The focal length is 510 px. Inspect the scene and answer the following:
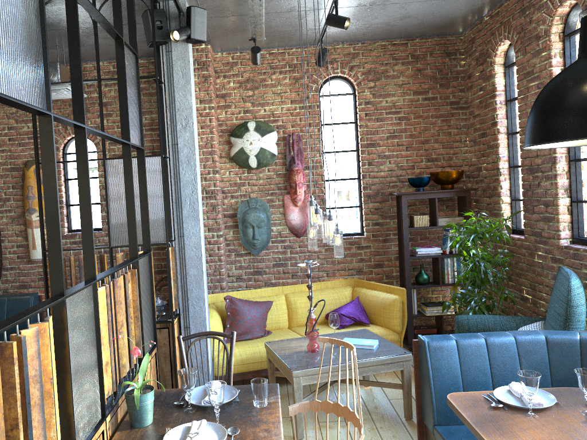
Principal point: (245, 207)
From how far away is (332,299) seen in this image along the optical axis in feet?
17.2

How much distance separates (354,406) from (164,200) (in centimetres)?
203

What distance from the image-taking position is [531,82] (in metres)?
4.09

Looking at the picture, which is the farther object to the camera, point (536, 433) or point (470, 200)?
point (470, 200)

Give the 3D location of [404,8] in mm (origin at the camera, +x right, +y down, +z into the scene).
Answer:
(1424, -1776, 4526)

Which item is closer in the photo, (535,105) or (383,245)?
(535,105)

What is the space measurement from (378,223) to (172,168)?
2544 mm

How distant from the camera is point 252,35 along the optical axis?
15.0 ft

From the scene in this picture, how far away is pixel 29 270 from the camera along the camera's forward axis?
5.64 metres

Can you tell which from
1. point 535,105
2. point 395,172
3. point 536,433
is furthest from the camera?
point 395,172

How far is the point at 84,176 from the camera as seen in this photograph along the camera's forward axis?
216cm

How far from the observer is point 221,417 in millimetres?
2347

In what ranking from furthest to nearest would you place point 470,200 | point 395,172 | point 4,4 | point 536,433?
point 395,172, point 470,200, point 536,433, point 4,4

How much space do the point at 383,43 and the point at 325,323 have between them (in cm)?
305

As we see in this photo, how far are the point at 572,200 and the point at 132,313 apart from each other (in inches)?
131

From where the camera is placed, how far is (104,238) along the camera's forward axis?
5.61m

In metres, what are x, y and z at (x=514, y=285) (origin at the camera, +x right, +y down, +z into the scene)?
(2.44, 0.71, 4.59)

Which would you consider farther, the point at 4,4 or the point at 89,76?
the point at 89,76

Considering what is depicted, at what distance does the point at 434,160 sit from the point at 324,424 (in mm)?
3072

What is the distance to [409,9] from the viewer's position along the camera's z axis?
4.55 meters

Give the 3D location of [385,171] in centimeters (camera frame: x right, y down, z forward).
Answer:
(152, -39, 547)

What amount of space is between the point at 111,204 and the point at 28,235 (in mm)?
2243

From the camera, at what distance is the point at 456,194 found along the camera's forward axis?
5115 millimetres
